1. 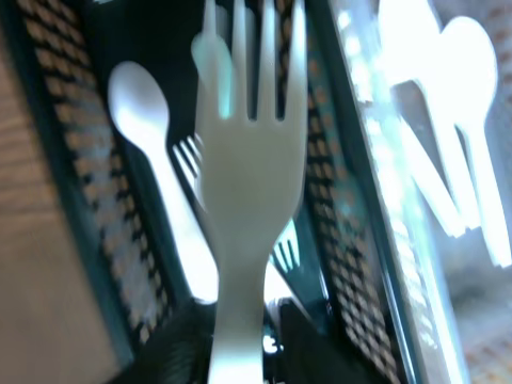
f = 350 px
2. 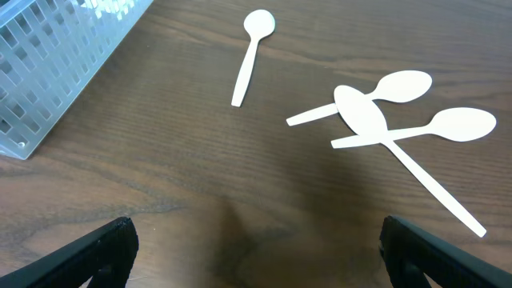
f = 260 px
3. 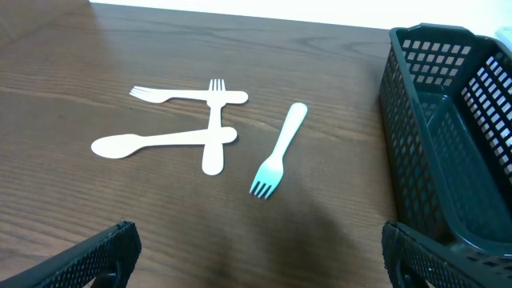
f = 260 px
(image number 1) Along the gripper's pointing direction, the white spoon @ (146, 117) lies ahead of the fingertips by 13.0cm.
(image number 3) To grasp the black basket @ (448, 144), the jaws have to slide right.
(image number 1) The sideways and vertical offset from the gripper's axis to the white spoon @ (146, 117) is 5.0cm to the left and 2.2cm up.
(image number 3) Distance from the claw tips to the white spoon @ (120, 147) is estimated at 24.6cm.
